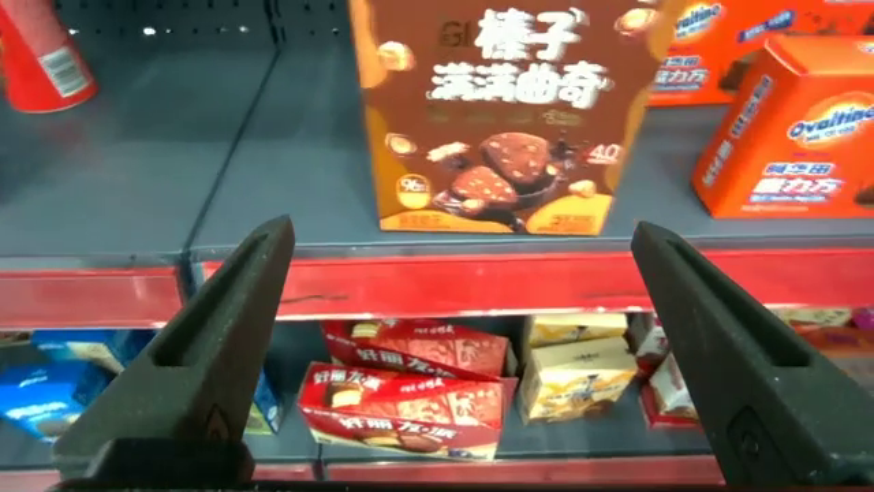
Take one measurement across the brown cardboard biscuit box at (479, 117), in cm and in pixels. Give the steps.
Physical span ~ 13.5 cm
Edge pixels: (365, 117), (642, 117)
Span in pixels = 642 - 365 = 277 px
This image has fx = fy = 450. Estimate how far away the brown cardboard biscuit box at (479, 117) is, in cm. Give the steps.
Distance = focal length * physical span / span in pixels = 450 * 13.5 / 277 = 21.9 cm
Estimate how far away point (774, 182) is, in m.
0.266
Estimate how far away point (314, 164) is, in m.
0.333
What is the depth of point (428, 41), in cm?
19.2
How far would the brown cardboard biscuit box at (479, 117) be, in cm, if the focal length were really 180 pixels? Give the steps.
Distance = focal length * physical span / span in pixels = 180 * 13.5 / 277 = 8.8 cm
